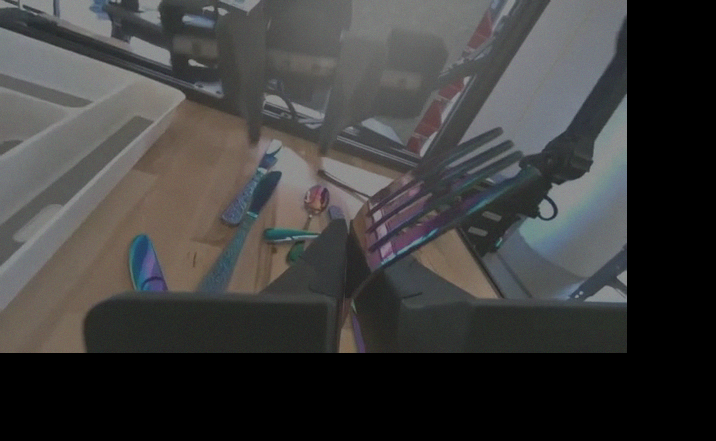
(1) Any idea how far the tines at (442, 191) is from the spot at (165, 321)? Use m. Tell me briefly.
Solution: Roughly 0.063m in a straight line.
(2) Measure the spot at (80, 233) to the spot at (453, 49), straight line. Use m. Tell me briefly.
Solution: My estimate is 2.274m.
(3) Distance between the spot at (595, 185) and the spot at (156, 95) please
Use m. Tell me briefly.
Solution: 2.858m
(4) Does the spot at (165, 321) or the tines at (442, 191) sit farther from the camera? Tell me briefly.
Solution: I'd go with the tines at (442, 191).
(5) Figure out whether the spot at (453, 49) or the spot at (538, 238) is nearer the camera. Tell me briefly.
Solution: The spot at (453, 49), it seems.
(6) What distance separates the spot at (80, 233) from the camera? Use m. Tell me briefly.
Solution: That's 0.237m.
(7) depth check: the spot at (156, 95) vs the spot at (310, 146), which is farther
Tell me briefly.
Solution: The spot at (310, 146) is the farther one.
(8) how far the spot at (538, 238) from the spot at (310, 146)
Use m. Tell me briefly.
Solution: Around 2.695m.
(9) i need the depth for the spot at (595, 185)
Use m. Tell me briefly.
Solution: Roughly 2.230m.
